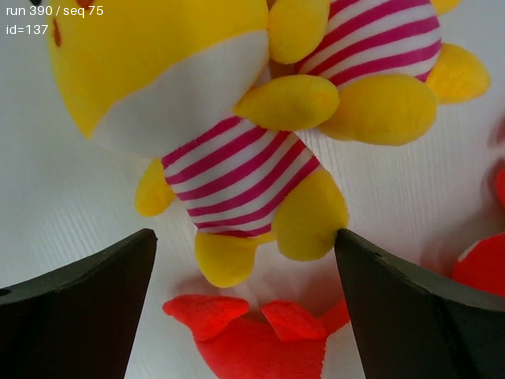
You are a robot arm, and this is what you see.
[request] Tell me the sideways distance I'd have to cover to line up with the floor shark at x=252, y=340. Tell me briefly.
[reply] It's 0.004 meters to the right.
